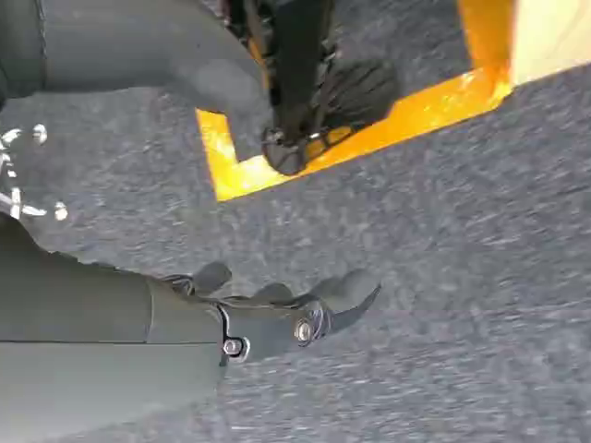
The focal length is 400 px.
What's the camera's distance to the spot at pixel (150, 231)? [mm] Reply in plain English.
The depth of the spot at pixel (150, 231) is 874 mm.
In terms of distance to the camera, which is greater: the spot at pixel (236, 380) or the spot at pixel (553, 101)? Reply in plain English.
Between the spot at pixel (236, 380) and the spot at pixel (553, 101), the greater distance from the camera belongs to the spot at pixel (236, 380).
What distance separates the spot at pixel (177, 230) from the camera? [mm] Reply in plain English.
From the viewpoint of this photo, the spot at pixel (177, 230) is 841 mm away.
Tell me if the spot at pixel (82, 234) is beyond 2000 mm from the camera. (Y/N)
N
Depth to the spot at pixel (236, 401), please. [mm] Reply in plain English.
The camera's distance to the spot at pixel (236, 401) comes out to 802 mm.
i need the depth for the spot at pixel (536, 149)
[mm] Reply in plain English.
The camera's distance to the spot at pixel (536, 149) comes out to 560 mm.
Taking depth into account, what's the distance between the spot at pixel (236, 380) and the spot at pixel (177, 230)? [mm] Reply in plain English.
The spot at pixel (177, 230) lies at a distance from the spot at pixel (236, 380) of about 335 mm.
